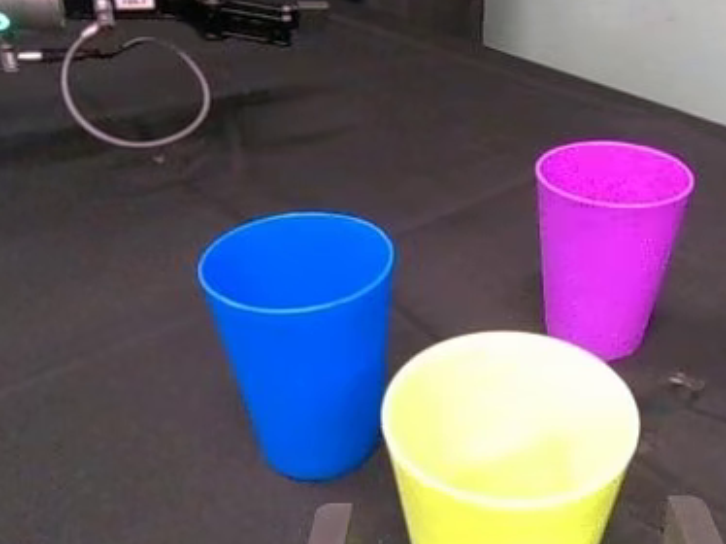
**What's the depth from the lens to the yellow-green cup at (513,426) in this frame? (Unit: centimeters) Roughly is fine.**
Approximately 22 centimeters.

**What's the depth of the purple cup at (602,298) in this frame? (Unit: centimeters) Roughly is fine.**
Approximately 31 centimeters.

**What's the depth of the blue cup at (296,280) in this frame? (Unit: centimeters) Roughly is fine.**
Approximately 29 centimeters.

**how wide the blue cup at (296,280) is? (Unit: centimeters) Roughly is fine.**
Maybe 5 centimeters.

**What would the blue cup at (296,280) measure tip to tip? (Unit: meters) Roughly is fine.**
Somewhere around 0.10 meters.

